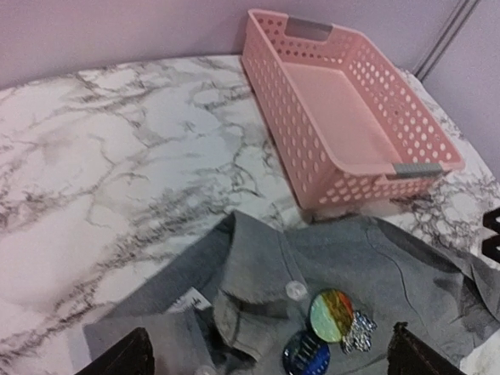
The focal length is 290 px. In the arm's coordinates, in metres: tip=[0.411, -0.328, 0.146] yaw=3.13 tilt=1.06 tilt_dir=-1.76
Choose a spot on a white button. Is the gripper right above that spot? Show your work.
White button: pixel (295, 289)
Going straight down, the gripper lands at: (222, 360)
Offset right in the image ≈ 0.039 m
Offset up in the image ≈ 0.046 m
Image right, in the arm's axes = (cos(yaw), sin(yaw)) = (cos(3.13), sin(3.13)) = (-1.000, 0.012)
Image up, in the arm's axes = (-sin(yaw), cos(yaw)) = (-0.012, -1.000)
Move = offset right × image right + offset up × image up = 0.039 × (-1.000, 0.012) + 0.046 × (-0.012, -1.000) = (-0.040, -0.046) m
New position = tip + move = (0.411, -0.328) + (-0.040, -0.046) = (0.371, -0.374) m
Distance to move = √((-0.040)² + (-0.046)²) = 0.061 m
Lined up (within 0.02 m)? 0.061 ≥ 0.02, so no
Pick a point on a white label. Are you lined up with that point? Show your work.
White label: pixel (193, 299)
Going straight down, the gripper lands at: (222, 360)
Offset right in the image ≈ -0.023 m
Offset up in the image ≈ 0.046 m
Image right, in the arm's axes = (cos(yaw), sin(yaw)) = (cos(3.13), sin(3.13)) = (-1.000, 0.012)
Image up, in the arm's axes = (-sin(yaw), cos(yaw)) = (-0.012, -1.000)
Move = offset right × image right + offset up × image up = -0.023 × (-1.000, 0.012) + 0.046 × (-0.012, -1.000) = (0.022, -0.046) m
New position = tip + move = (0.411, -0.328) + (0.022, -0.046) = (0.433, -0.374) m
Distance to move = √(0.022² + (-0.046)²) = 0.051 m
Lined up (within 0.02 m)? 0.051 ≥ 0.02, so no
